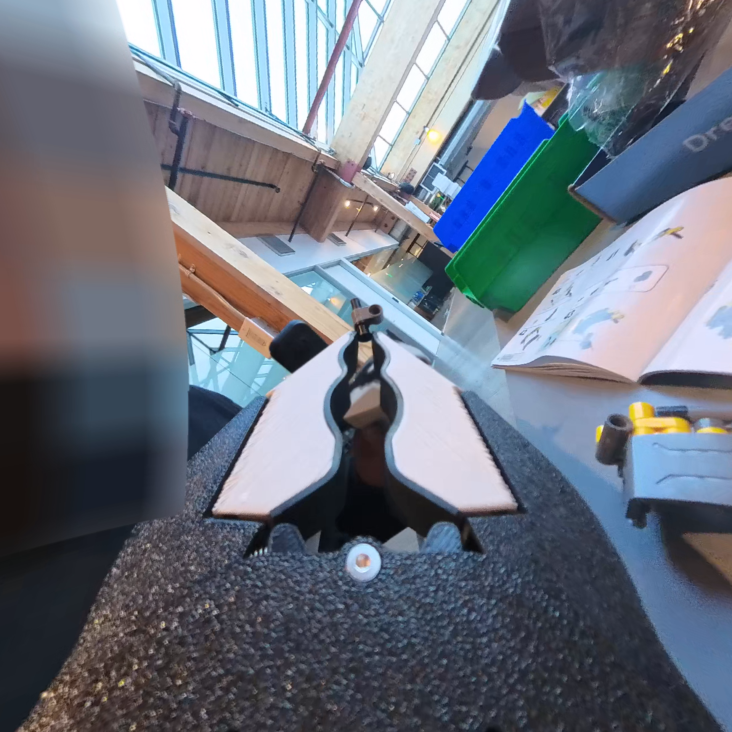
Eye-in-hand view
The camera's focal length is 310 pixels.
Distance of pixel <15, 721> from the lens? About 5.1 inches from the camera.
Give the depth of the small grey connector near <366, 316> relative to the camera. Somewhere near 5.7 inches.
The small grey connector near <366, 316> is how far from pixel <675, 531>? Roughly 5.4 inches.
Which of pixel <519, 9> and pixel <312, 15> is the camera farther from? Pixel <312, 15> is the more distant one.
